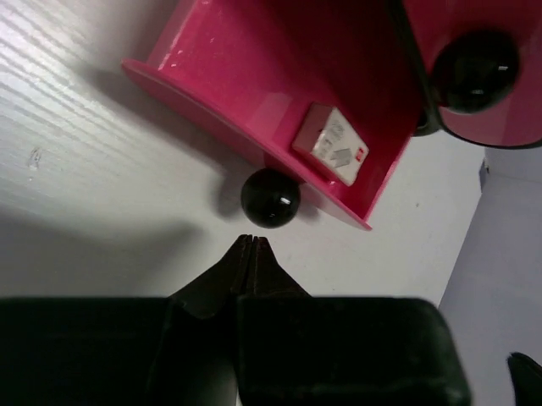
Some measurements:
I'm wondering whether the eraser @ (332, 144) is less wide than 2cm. no
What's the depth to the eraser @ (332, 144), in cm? 19.1
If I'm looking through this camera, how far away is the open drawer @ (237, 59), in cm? 15.3
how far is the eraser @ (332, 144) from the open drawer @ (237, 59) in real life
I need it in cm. 7.2
